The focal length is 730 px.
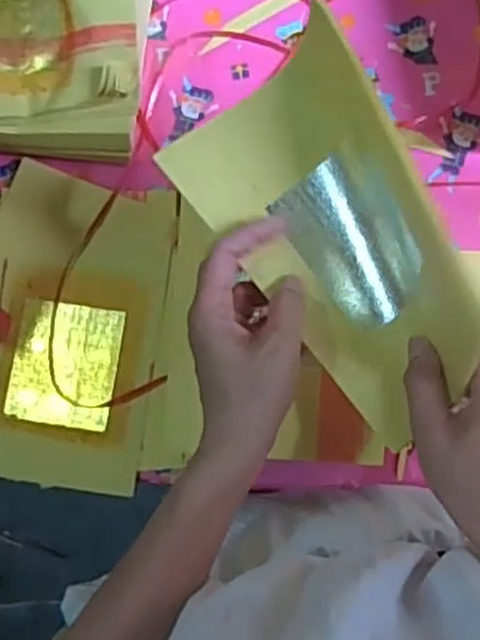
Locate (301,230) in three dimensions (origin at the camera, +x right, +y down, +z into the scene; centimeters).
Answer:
(3.9, -5.6, 45.3)

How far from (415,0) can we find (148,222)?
0.32m

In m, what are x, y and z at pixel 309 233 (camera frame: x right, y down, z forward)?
(0.044, -0.054, 0.453)

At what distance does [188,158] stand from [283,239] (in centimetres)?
7.6

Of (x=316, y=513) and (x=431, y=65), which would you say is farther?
(x=431, y=65)

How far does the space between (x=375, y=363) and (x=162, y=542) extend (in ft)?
0.53

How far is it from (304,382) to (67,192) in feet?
0.96

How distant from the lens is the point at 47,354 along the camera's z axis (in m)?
0.67

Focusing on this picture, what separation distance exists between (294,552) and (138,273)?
1.008ft

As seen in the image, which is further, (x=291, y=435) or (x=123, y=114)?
(x=123, y=114)

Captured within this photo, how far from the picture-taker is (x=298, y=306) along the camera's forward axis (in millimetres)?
417

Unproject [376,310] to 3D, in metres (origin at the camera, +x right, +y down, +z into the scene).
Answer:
(0.084, -0.006, 0.439)

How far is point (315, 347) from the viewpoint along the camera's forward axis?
44.1 cm

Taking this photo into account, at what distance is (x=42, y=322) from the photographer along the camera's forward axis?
674 mm

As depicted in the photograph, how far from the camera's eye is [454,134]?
0.65m

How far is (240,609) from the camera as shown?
35.8 centimetres

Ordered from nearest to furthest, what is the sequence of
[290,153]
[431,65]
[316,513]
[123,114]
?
1. [290,153]
2. [316,513]
3. [123,114]
4. [431,65]

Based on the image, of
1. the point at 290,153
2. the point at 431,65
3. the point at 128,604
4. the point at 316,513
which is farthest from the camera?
the point at 431,65

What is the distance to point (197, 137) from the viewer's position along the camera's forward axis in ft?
1.47

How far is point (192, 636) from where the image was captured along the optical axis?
335 mm

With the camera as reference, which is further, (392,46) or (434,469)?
(392,46)

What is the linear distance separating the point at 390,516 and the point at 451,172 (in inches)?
12.47

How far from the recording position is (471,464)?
393 mm
